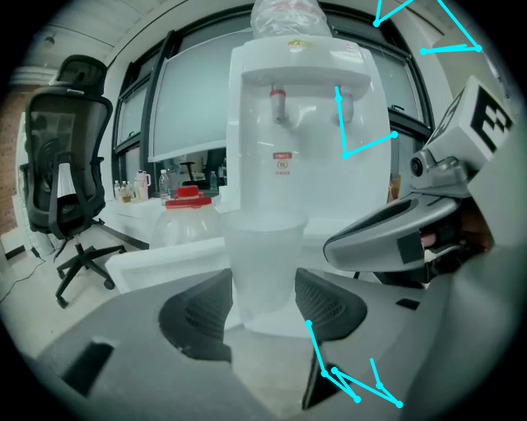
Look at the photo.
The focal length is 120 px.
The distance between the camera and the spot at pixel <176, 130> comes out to 82.8 cm.
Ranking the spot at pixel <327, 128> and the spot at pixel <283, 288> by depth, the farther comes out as the spot at pixel <327, 128>.
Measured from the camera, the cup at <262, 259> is 8.6 cm away.
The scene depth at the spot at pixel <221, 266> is 28.5 cm.
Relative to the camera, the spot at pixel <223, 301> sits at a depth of 9.1 cm.
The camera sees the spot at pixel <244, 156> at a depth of 21.0 cm.
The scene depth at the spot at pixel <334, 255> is 9.0 cm.
